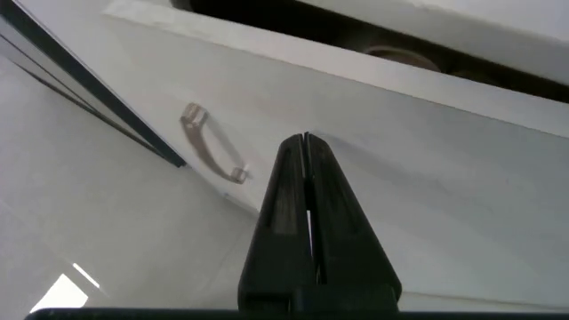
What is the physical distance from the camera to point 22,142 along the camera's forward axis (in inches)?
49.16

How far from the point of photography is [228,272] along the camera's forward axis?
96.8 centimetres

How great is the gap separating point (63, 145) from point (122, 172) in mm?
324

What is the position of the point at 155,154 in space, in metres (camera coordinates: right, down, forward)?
(-0.510, -0.020, 1.152)

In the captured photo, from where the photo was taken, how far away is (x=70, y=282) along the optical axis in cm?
100.2

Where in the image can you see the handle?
(200, 146)

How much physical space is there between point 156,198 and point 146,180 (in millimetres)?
91

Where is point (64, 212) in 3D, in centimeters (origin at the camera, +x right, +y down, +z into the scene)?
(-84.1, 20.6, 110.4)

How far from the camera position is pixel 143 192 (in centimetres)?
110.1

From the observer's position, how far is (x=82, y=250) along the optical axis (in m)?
1.042

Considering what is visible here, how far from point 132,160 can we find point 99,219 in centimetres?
24.8

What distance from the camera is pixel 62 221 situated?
1091mm

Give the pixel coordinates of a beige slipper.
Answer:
(401, 54)

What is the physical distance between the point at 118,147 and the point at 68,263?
0.461m

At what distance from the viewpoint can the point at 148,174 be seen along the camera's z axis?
1125 millimetres

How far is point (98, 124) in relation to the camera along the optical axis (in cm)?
124.1
